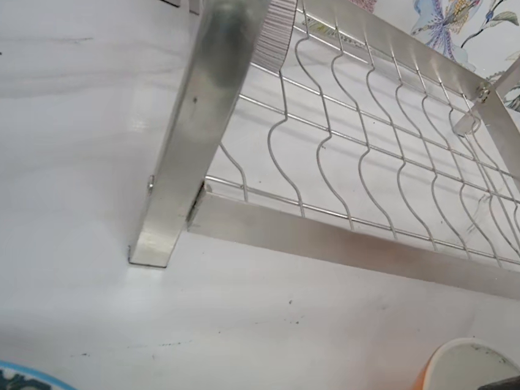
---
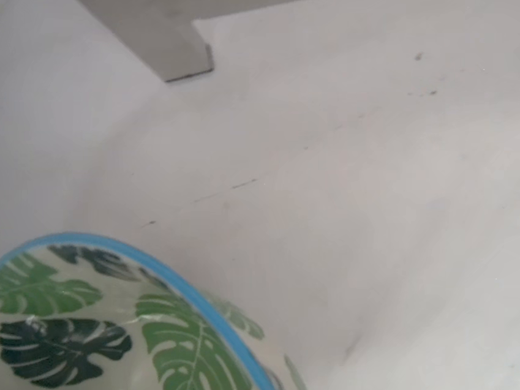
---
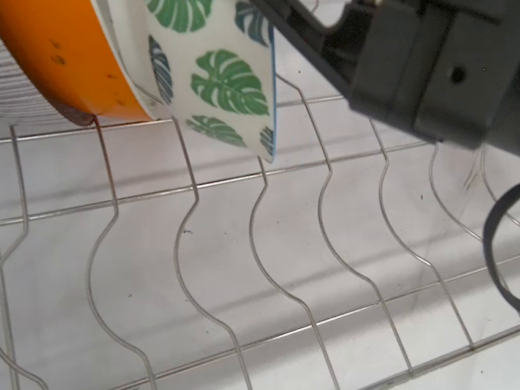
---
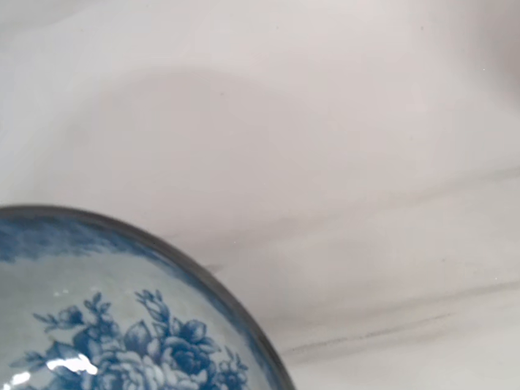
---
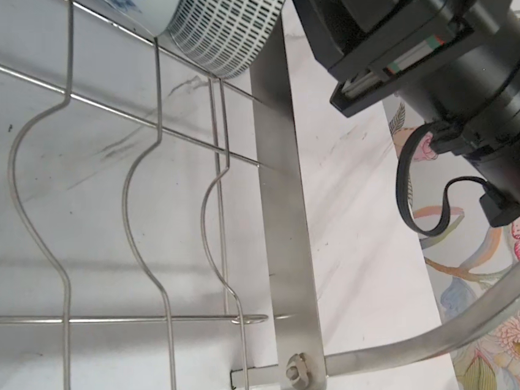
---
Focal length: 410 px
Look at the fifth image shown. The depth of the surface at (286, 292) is 210 millimeters.
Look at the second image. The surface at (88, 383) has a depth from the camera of 140 millimeters.
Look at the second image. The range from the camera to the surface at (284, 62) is 166 millimeters.
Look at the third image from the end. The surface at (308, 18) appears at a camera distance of 119 millimeters.
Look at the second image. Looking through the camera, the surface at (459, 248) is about 144 millimeters away.
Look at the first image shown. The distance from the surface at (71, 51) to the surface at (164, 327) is 201 millimeters.
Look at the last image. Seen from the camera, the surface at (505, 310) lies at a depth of 134 millimeters.
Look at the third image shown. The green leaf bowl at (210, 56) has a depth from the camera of 151 millimeters.
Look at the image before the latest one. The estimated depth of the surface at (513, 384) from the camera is 112 millimeters.
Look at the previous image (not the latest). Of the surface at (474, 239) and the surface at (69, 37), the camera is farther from the surface at (69, 37).
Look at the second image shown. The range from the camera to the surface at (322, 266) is 155 millimeters.
